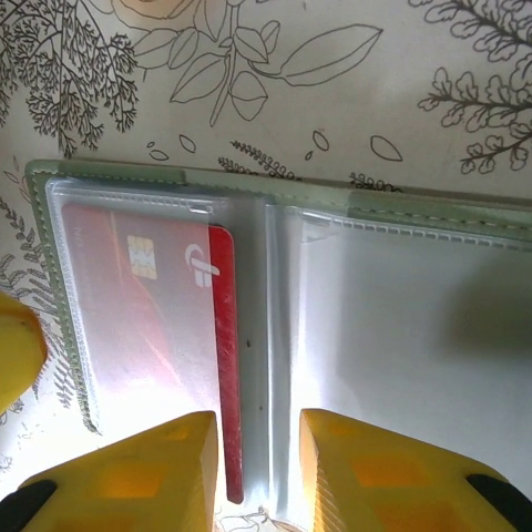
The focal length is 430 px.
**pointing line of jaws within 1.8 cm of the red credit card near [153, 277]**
no

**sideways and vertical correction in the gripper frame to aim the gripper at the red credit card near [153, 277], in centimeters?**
2.6 cm left and 2.3 cm up

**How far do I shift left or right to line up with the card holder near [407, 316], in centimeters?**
2.9 cm right

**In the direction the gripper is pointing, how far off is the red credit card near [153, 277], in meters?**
~0.028 m

